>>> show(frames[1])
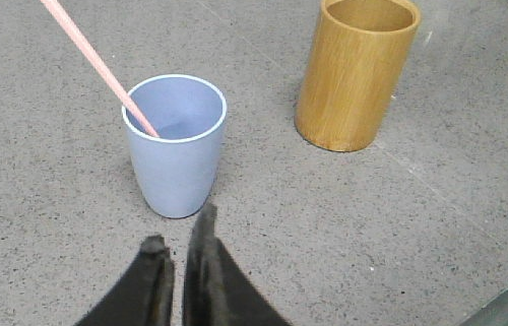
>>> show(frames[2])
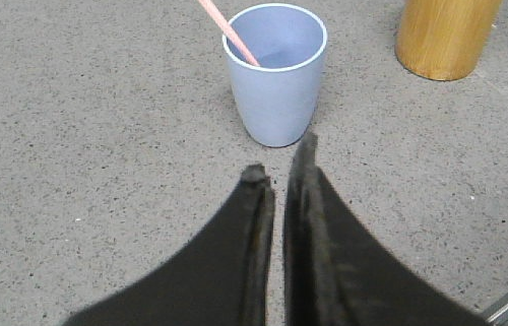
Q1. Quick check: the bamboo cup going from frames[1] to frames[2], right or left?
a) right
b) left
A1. a) right

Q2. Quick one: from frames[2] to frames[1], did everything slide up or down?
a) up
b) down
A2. b) down

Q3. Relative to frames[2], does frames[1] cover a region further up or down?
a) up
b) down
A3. a) up

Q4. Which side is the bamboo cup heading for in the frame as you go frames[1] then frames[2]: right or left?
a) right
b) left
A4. a) right

